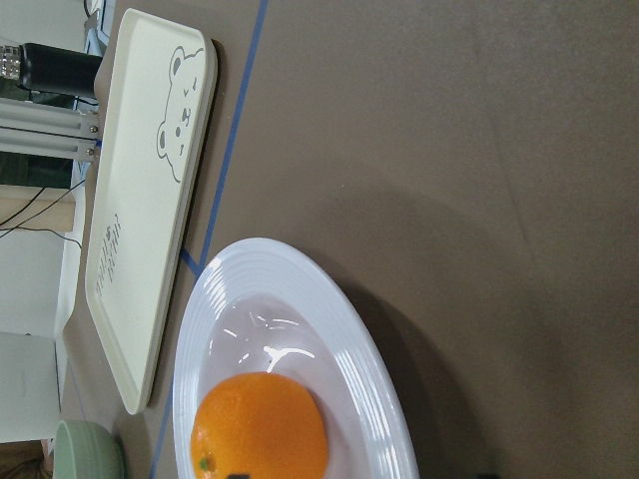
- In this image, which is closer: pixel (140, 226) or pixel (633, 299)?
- pixel (633, 299)
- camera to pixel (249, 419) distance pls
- 19.9 cm
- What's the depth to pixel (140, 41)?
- 50.2 cm
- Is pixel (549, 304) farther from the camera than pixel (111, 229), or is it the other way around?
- pixel (111, 229)
